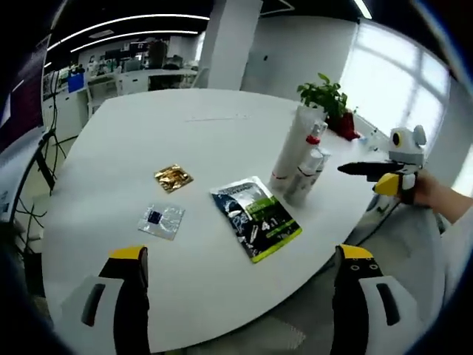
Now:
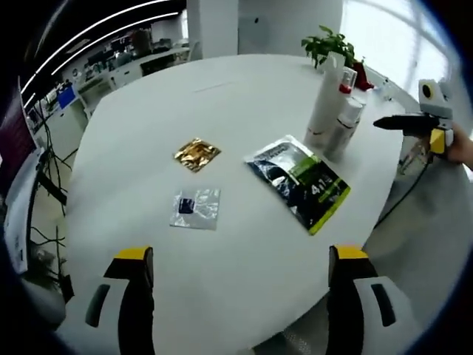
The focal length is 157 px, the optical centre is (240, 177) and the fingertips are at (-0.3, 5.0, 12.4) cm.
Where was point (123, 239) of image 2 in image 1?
[98, 230]
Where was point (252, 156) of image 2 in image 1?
[217, 189]
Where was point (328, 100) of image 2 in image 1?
[294, 149]
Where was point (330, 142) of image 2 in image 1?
[290, 187]
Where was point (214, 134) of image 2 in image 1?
[191, 165]
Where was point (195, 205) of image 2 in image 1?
[162, 218]
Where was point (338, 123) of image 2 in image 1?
[298, 171]
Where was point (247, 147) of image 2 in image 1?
[216, 180]
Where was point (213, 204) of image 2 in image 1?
[176, 221]
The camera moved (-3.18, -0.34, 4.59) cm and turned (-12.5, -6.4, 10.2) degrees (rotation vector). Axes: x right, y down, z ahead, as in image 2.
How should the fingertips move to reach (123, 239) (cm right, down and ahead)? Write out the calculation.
Same point in image 1: (98, 230)
Lens distortion: too large to triangulate
Estimated depth: about 17.1 cm
Right of the camera: about -17.2 cm
Down from the camera: about 9.3 cm
Offset = (right, down, depth) - fingertips = (-17.2, 9.3, 17.1) - (-0.3, 5.0, 12.4) = (-16.9, 4.3, 4.7) cm
Would closing now pinch that exact spot? no
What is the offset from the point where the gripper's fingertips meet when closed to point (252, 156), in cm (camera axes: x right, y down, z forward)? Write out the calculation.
Same point in image 1: (217, 189)
Lens distortion: small
Without the rotation = (217, 189) rotated by (12.5, 6.4, -10.2) degrees = (234, 157)
Shift in x = 234 - 252 = -18 px
Pixels from centre = 234 - 240 = -6 px
Depth = (focal length * move right - pixels from centre * move ahead) / shift = (157 * (-3.18) - (-6) * 4.59) / (-18) = (-499.26 - (-27.54)) / (-18) = -471.72 / (-18) = 26.2 cm
Right of the camera = (x - centre x) * depth / focal length = (252 - 240) * 26.2 / 157 = 2.0 cm
Down from the camera = (y - centre y) * depth / focal length = (156 - 177) * 26.2 / 157 = -3.5 cm
Offset = (right, down, depth) - fingertips = (2.0, -3.5, 26.2) - (-0.3, 5.0, 12.4) = (2.3, -8.5, 13.8) cm
Would closing now pinch that exact spot? no
